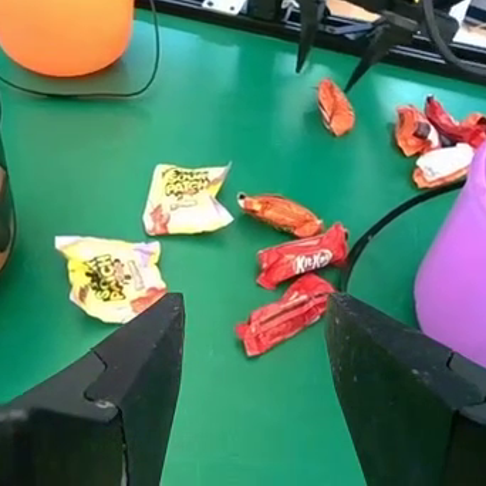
Q: Shifting the yellow candy packet @ (112, 270) which way, left or right in the camera view, would widen the horizontal gap between it and the red candy @ (301, 256)?
A: Left
Q: In the camera's image, would moving the yellow candy packet @ (112, 270) straight to the left head it toward the red candy @ (301, 256)?
A: No
